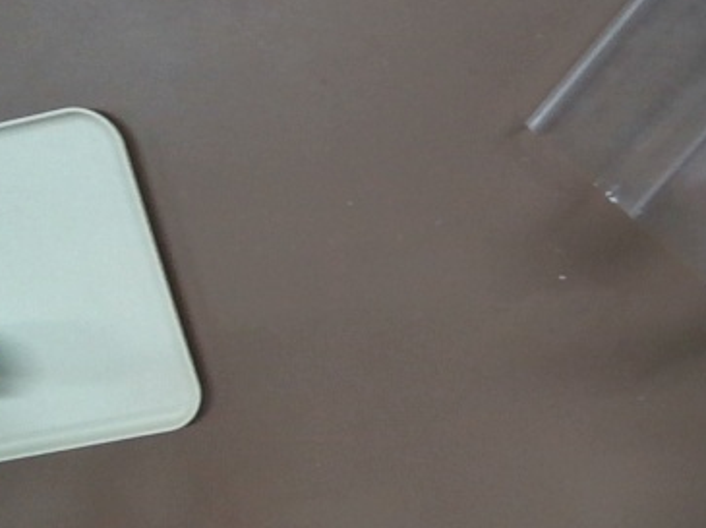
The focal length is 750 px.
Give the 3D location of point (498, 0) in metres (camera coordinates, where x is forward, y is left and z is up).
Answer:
(0.533, -0.104, 0.188)

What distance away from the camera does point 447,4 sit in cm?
53.8

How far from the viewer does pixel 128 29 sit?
57.4 centimetres

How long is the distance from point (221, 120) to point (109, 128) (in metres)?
0.085

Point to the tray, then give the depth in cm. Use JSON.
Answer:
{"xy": [29, 277], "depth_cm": 62.7}

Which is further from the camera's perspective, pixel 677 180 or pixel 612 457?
pixel 612 457

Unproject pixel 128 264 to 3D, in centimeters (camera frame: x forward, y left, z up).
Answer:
(61.3, 17.5, -0.1)

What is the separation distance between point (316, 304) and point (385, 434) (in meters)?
0.125

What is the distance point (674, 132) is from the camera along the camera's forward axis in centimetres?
53.4

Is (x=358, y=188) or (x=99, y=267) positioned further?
(x=99, y=267)

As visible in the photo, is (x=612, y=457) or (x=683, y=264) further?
(x=612, y=457)

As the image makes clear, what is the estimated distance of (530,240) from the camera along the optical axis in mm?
568

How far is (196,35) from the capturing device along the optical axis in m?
0.568

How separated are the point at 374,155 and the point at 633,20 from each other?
0.696 ft

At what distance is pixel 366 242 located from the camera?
1.922 feet

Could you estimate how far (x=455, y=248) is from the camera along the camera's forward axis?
0.577 m

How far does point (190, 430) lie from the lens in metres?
0.642

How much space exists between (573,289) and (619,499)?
19.3 centimetres
